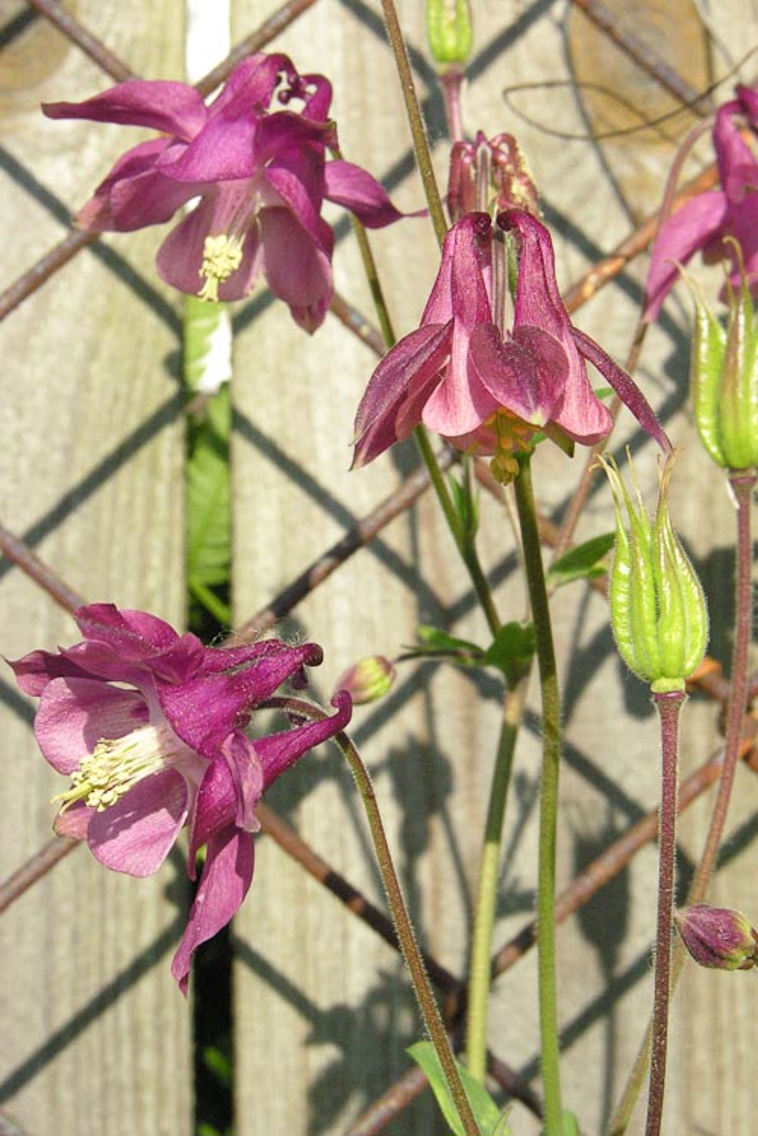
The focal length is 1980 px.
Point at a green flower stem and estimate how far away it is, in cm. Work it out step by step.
Pixel: (490, 883)
Endpoints: (472, 1074), (526, 674)
Span in pixels = √((526 − 472)² + (1074 − 674)²) = 404 px
Physical span ≈ 5.7 cm
Distance from the camera = focal length × physical span ÷ span in pixels = 1980 × 5.7 ÷ 404 = 27.9 cm
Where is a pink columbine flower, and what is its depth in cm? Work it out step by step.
Pixel: (166, 749)
Endpoints: (99, 603), (238, 906)
Span in pixels = √((238 − 99)² + (906 − 603)²) = 333 px
Physical span ≈ 3.8 cm
Distance from the camera = focal length × physical span ÷ span in pixels = 1980 × 3.8 ÷ 333 = 22.6 cm
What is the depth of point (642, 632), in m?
0.220
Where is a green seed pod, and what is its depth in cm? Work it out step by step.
Pixel: (654, 591)
Endpoints: (608, 458), (672, 688)
Span in pixels = √((672 − 608)² + (688 − 458)²) = 239 px
Physical span ≈ 2.7 cm
Distance from the camera = focal length × physical span ÷ span in pixels = 1980 × 2.7 ÷ 239 = 22.4 cm
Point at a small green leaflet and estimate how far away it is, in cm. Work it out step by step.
Pixel: (473, 655)
Endpoints: (408, 649), (534, 650)
Span in pixels = √((534 − 408)² + (650 − 649)²) = 126 px
Physical span ≈ 1.8 cm
Distance from the camera = focal length × physical span ÷ span in pixels = 1980 × 1.8 ÷ 126 = 28.3 cm
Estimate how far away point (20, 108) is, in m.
0.328
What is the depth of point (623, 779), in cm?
33.8
